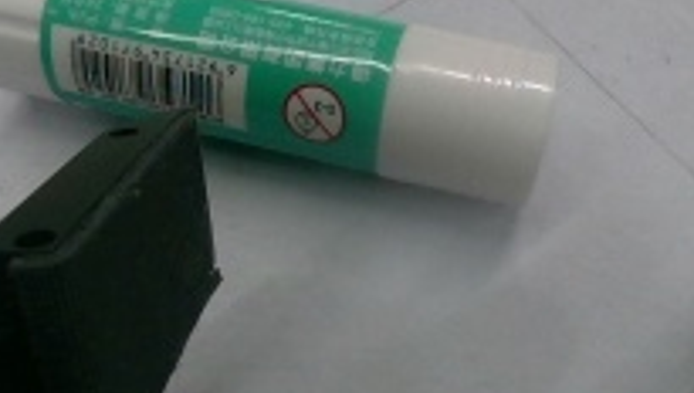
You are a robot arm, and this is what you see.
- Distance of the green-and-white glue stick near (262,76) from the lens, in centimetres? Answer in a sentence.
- The camera is separated from the green-and-white glue stick near (262,76) by 11.9 cm.
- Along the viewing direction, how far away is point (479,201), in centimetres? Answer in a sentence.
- Point (479,201) appears at a camera distance of 13.0 cm.
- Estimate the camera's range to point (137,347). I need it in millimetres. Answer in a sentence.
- Point (137,347) sits 85 mm from the camera.
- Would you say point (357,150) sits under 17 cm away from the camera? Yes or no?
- Yes
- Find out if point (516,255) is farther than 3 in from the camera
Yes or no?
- Yes
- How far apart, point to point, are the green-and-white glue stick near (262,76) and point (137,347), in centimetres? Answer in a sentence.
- The real-world distance between the green-and-white glue stick near (262,76) and point (137,347) is approximately 5.0 cm.
